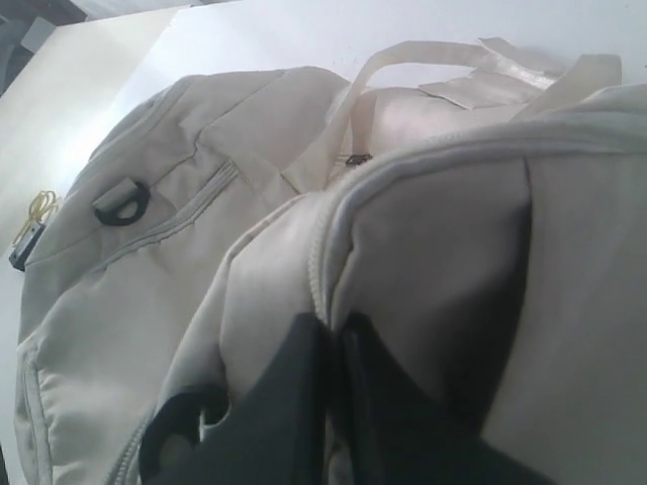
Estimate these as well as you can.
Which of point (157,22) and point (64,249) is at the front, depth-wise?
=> point (64,249)
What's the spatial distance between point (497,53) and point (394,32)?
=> 16.0 centimetres
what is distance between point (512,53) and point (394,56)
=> 12.6 centimetres
